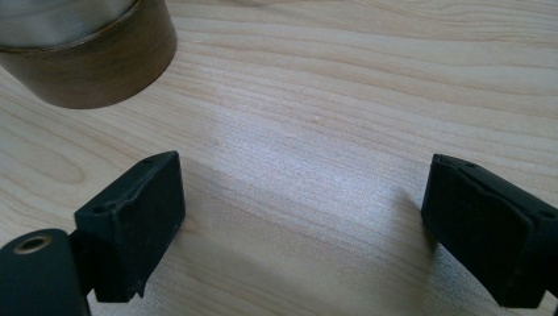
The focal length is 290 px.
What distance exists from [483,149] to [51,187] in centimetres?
16.4

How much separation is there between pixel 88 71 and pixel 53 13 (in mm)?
22

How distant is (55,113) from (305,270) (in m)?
0.119

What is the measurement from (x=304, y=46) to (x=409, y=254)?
0.328ft

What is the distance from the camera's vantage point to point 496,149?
111mm

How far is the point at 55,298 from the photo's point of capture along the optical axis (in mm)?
43

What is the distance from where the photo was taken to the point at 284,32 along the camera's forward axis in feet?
0.461

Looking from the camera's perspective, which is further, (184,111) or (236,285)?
(184,111)

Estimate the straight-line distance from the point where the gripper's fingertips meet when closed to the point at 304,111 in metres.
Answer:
0.027

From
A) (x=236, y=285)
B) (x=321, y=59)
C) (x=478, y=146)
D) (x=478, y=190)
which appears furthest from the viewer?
(x=321, y=59)

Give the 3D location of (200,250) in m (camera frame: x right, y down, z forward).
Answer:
(-0.026, 0.031, 0.094)

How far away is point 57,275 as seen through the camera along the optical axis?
4.6cm

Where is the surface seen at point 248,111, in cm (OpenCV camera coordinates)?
(-1.3, -1.9, 11.9)

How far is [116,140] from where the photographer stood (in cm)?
11.3

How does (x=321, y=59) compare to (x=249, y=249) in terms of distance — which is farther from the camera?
(x=321, y=59)

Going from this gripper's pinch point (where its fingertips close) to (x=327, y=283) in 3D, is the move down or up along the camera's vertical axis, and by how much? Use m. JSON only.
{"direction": "down", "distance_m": 0.033}

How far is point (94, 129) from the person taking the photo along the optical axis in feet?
0.379

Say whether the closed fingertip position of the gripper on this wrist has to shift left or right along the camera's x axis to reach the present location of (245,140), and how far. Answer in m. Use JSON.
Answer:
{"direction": "left", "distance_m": 0.022}

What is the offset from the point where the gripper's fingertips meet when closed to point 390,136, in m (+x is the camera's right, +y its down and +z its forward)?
(0.036, -0.015, 0.002)

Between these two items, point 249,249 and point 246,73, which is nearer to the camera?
point 249,249

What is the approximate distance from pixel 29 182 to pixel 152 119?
0.160 ft

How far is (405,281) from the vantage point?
9.0cm

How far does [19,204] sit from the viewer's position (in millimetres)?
101

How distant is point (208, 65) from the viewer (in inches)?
5.15

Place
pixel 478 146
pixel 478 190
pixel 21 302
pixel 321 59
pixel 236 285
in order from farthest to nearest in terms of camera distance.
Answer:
pixel 321 59
pixel 478 146
pixel 236 285
pixel 478 190
pixel 21 302

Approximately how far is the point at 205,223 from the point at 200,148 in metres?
0.030

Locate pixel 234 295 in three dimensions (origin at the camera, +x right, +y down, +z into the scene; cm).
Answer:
(-1.3, 4.3, 8.8)
